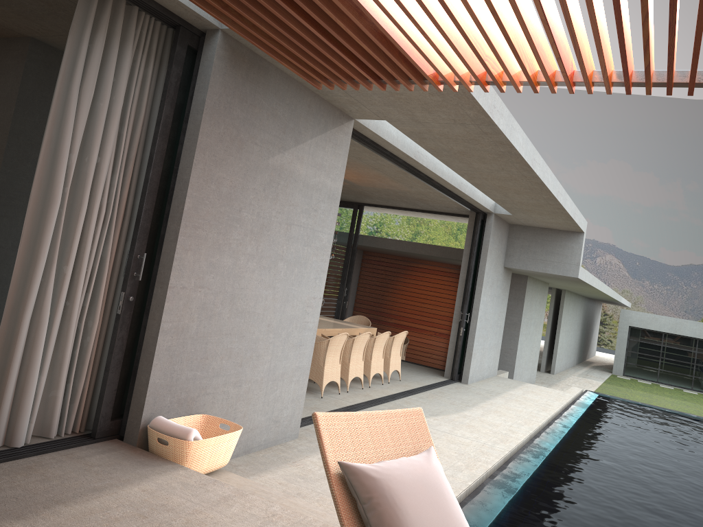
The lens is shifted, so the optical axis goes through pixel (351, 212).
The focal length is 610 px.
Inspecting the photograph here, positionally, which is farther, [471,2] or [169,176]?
[169,176]

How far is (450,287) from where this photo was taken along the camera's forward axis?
16.4 meters

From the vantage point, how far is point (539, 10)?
2.86 metres

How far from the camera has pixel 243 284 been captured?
4.95 m

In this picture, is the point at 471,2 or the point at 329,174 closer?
the point at 471,2

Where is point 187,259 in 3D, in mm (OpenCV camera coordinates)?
(-1172, 338, 4344)

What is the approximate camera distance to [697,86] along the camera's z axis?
3.53 metres

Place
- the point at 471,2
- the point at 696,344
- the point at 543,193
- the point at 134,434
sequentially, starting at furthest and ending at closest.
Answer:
the point at 696,344 → the point at 543,193 → the point at 134,434 → the point at 471,2

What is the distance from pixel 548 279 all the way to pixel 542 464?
9.35 metres

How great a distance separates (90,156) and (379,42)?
2.01 metres

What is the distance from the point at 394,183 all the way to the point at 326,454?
7934 millimetres

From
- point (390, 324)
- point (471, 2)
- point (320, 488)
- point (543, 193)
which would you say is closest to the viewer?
point (471, 2)

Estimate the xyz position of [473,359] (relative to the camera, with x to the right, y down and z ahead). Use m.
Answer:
(2.31, 2.78, 11.48)

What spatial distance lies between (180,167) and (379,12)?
1874 mm

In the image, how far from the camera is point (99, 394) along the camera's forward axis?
4.09 m

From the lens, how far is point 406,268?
17.1 m

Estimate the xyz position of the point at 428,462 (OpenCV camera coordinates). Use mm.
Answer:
(327, 1068, 2589)

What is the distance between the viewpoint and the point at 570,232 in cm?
1232

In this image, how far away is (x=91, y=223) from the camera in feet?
13.1

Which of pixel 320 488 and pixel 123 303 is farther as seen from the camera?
pixel 320 488

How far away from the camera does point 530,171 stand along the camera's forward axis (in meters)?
7.38

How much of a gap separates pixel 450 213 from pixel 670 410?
6136 millimetres

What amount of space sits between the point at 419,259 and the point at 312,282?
1126 cm
